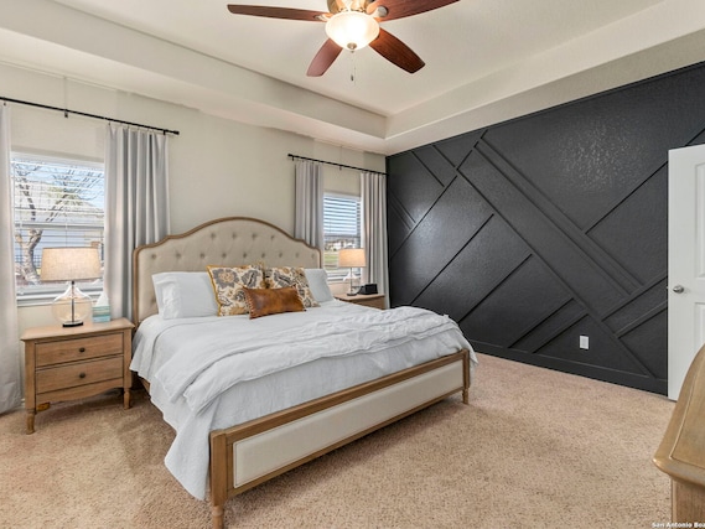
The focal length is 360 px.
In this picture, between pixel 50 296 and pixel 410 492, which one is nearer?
pixel 410 492

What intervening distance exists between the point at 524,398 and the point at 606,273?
146 cm

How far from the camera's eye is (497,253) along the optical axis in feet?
13.9

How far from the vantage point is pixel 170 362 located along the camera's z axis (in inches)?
82.4

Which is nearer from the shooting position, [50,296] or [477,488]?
[477,488]

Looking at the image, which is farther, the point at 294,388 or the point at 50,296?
the point at 50,296

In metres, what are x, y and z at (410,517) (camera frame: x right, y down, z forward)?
(0.27, 1.18, 1.69)

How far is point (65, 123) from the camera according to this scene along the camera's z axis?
122 inches

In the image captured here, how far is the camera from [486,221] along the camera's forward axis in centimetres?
432

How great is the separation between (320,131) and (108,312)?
2.90m

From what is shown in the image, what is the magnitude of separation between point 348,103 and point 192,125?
173 cm

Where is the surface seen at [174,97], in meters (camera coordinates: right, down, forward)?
(-1.67, -1.57, 3.47)

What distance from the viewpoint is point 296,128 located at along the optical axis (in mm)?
4273

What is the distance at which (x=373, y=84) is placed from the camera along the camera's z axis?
3788 mm

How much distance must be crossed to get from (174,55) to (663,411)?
16.0ft

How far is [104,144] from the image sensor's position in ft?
10.7

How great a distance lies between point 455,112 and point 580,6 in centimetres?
145

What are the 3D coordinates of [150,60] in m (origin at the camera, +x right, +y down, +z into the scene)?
(-1.62, -1.64, 2.97)

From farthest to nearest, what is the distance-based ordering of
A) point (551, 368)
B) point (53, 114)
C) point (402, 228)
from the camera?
point (402, 228), point (551, 368), point (53, 114)

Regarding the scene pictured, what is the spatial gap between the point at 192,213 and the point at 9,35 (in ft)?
5.78

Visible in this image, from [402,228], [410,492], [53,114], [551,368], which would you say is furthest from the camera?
[402,228]

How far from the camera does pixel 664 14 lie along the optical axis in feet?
8.22

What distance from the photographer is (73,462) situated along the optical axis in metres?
2.18
